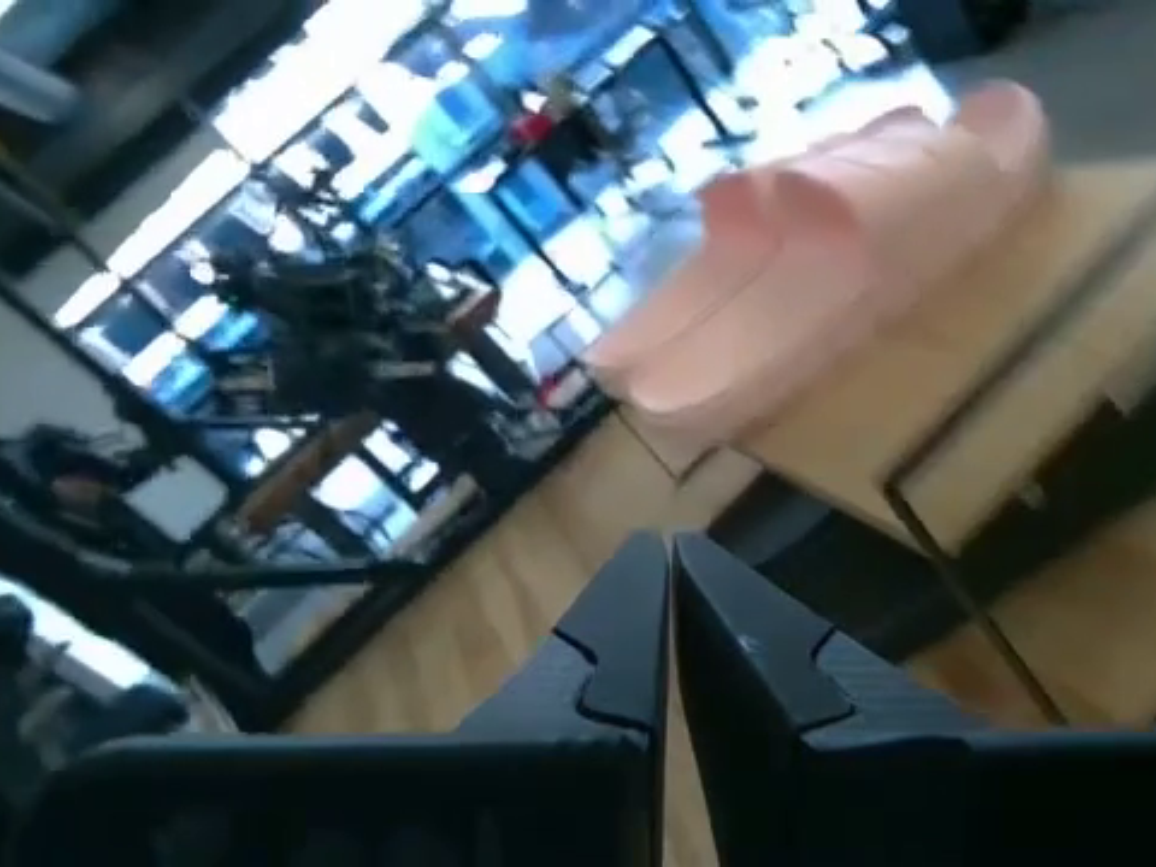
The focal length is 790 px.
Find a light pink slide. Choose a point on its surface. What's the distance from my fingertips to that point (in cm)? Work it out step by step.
Where the fingertips would meet: pixel (687, 562), depth ≈ 10.9 cm
Light pink slide: pixel (880, 208), depth ≈ 34.6 cm
Forward = object depth - fingertip depth = 34.6 - 10.9 = 23.7 cm
Right of the fingertips ≈ 10.9 cm
Down from the fingertips ≈ -11.6 cm
Straight-line distance = sqrt(forward^2 + right^2 + down^2) = sqrt(23.7^2 + 10.9^2 + (-11.6)^2) = 28.5 cm
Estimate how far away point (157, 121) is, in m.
3.482
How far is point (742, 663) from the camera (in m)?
0.073
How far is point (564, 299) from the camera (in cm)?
379.0
